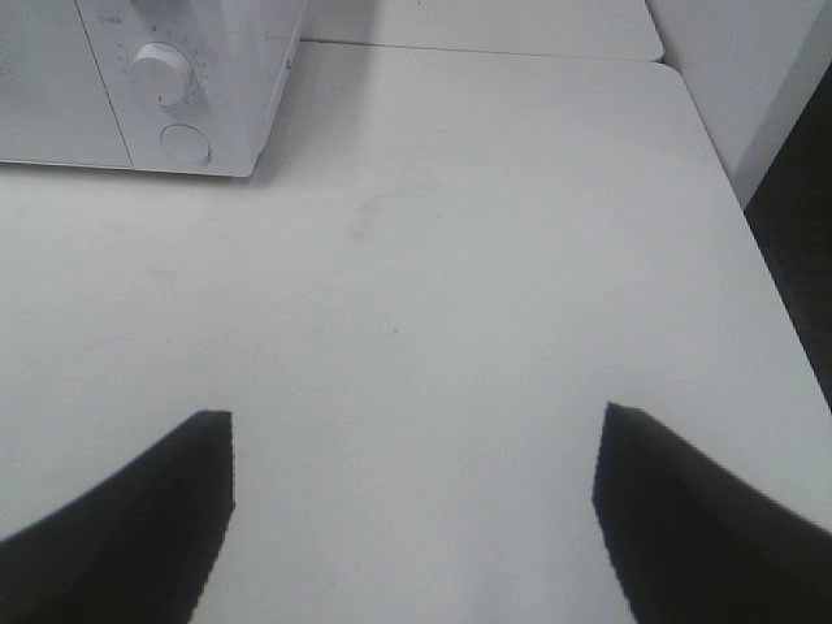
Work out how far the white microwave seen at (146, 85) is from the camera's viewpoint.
0.437 metres.

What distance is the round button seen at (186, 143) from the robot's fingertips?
0.433 metres.

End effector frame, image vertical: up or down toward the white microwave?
Up.

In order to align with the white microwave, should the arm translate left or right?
Left.

